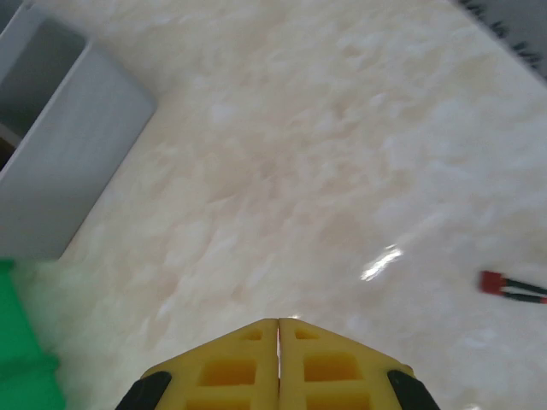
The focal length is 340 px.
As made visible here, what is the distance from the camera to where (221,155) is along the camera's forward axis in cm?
25.3

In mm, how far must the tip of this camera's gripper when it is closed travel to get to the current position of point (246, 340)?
19

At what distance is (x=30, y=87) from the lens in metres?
0.236

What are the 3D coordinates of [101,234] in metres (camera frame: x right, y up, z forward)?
(-0.133, -0.020, 0.258)

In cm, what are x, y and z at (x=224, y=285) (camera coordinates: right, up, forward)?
(-3.4, -5.3, 23.2)

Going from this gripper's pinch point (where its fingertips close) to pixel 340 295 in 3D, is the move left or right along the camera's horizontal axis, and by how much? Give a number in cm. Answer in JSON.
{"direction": "right", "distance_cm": 4.3}

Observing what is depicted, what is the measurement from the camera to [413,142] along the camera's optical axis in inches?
9.00

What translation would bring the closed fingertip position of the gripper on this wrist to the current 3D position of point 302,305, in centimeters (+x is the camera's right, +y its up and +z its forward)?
(1.8, -2.8, 12.7)

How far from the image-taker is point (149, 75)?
280mm

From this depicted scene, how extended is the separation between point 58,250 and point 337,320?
21.2 centimetres

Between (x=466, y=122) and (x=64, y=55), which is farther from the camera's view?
(x=64, y=55)

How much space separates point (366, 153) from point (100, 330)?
22.9 cm

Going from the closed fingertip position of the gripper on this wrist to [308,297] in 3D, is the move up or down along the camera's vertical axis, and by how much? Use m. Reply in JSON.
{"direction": "down", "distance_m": 0.023}

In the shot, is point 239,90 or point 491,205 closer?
point 491,205

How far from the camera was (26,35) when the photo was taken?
0.717 ft

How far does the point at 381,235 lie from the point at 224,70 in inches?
6.90

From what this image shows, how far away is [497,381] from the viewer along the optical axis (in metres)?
0.191

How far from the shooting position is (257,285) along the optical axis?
0.228m

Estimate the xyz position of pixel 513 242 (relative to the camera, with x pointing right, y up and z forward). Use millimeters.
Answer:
(147, -21, 205)

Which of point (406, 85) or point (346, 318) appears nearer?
point (346, 318)

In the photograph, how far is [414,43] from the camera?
243 mm

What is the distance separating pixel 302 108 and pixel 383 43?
0.077 meters

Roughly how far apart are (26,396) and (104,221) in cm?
12.3

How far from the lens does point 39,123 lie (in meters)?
0.191

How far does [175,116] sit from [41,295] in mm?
174
